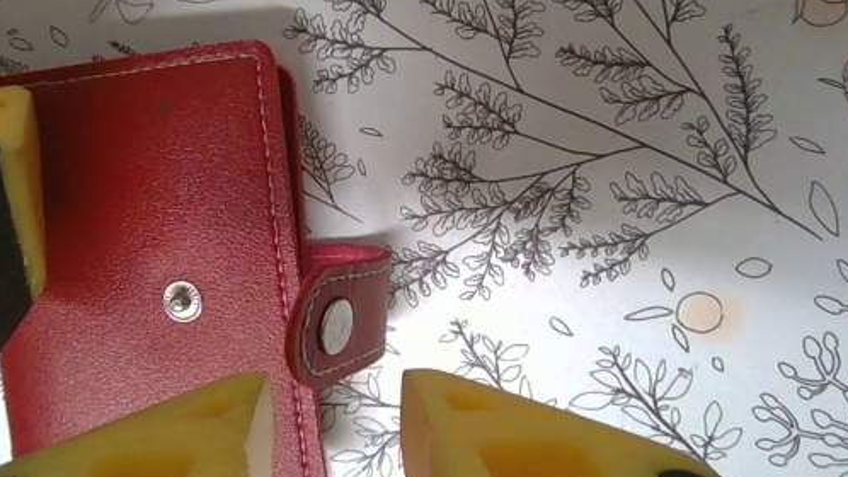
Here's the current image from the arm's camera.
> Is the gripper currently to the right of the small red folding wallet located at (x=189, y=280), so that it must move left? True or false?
True.
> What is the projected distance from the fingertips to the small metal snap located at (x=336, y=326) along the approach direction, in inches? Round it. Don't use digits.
One inch.
